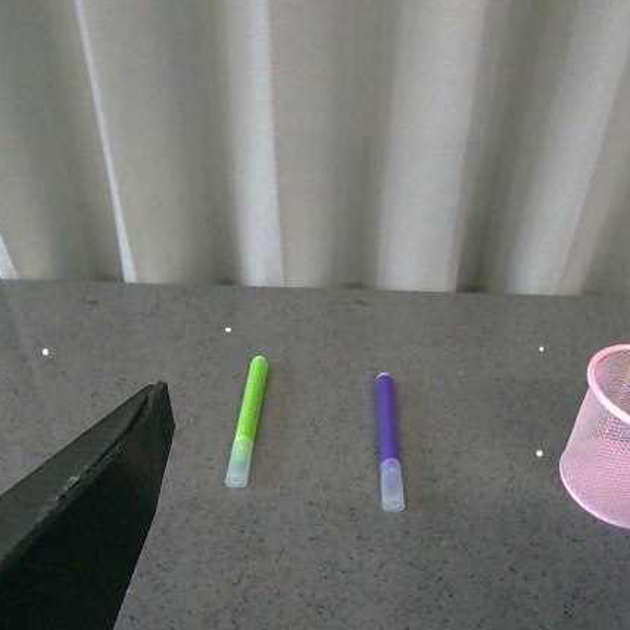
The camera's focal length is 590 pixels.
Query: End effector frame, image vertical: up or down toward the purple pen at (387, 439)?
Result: Down.
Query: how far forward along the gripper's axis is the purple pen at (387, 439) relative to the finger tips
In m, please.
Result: 0.257 meters.
